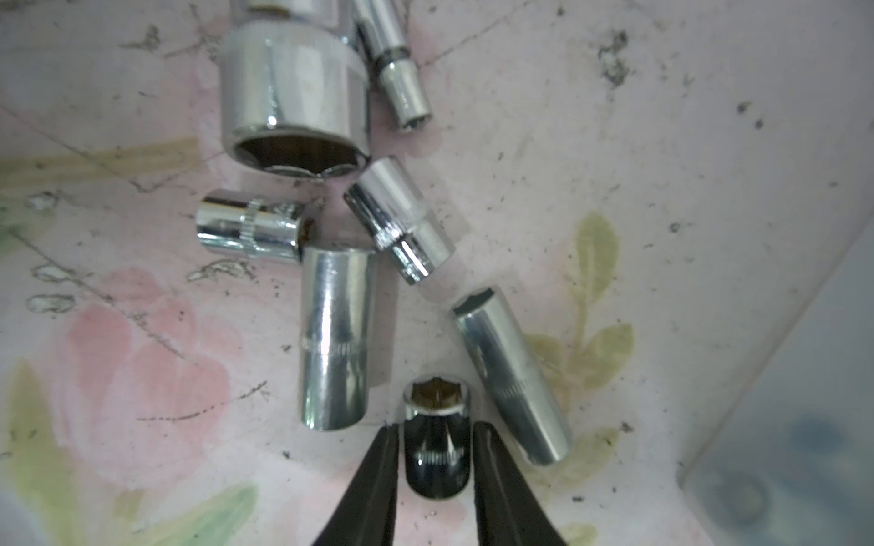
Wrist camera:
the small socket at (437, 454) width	2 cm
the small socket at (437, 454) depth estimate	8 cm
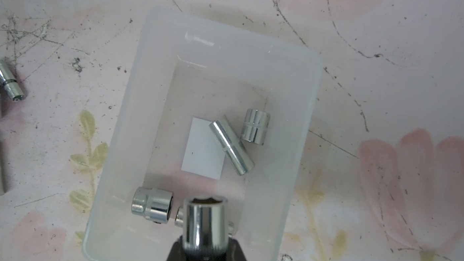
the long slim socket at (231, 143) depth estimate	18 cm
